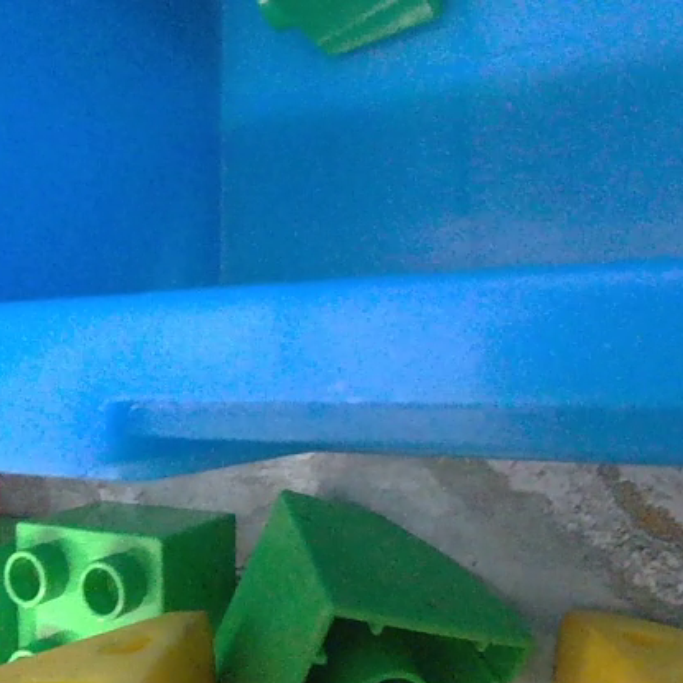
Prompt: Suppose the green lego at column 367, row 657 stays put and the green brick at column 96, row 568 gets nudged away from it. Seen from the camera, does the green brick at column 96, row 568 slide right or left?
A) right
B) left
Response: B) left

Prompt: Rotate the picture so its left edge becomes the top. Is the green lego at column 367, row 657 now below or above the green brick at column 96, row 568?
A) above
B) below
Response: B) below

